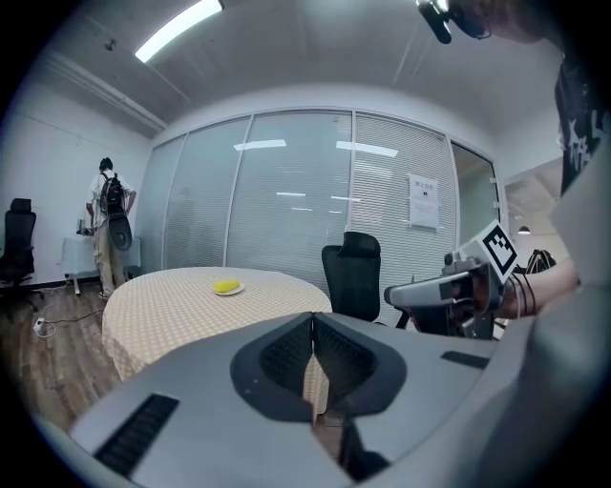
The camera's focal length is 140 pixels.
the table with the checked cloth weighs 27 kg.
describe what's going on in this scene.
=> it's an office-like room with a wall of glass panels and a cloth-covered table holding a yellow item on a small plate. someone wearing a backpack stands over on the left, and another person is partly visible on the right, by a handheld device with a black and white square marker. a gripper's jaws fill the bottom of the view.
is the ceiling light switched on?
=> yes, it's on
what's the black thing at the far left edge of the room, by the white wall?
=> it's a black office chair.
dist the plate at (x=238, y=289) to point (x=399, y=169)? Round it.
=> About 1.54 m
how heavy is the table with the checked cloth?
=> it weighs 27 kg.
